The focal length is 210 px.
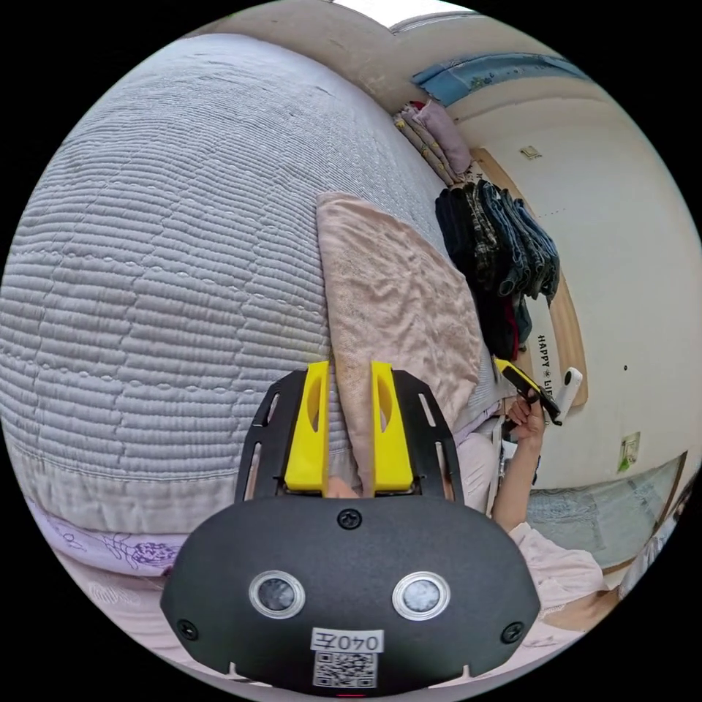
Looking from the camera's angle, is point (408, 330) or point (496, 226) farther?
point (496, 226)

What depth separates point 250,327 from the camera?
16.0 cm

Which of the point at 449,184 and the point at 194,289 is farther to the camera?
the point at 449,184

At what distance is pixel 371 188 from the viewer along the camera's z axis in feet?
1.255

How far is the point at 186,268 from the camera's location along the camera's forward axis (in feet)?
0.395

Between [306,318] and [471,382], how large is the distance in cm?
47.4

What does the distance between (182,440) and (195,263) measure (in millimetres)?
135

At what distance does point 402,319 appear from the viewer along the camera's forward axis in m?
0.278

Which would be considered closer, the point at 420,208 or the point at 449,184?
the point at 420,208

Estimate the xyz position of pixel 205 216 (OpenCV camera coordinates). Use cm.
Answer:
(-13.6, -12.8, 13.2)

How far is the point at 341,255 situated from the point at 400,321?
0.379 ft

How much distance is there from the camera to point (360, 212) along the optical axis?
9.55 inches

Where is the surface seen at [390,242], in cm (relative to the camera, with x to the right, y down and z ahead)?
(5.1, -16.7, 27.2)

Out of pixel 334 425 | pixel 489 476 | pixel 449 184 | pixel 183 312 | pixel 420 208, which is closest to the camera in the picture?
pixel 183 312

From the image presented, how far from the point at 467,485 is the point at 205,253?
2.221 feet

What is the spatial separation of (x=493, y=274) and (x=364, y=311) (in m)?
0.844

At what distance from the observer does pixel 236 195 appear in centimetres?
15.5

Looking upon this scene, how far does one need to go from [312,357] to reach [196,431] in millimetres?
125

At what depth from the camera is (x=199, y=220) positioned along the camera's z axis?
0.127 m

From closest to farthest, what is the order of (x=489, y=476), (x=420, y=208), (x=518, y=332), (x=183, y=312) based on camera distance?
1. (x=183, y=312)
2. (x=489, y=476)
3. (x=420, y=208)
4. (x=518, y=332)

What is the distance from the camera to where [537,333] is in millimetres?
1039

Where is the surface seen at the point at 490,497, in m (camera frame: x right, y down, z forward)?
(0.698, 0.725, 0.790)

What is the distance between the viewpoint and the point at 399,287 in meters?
0.275
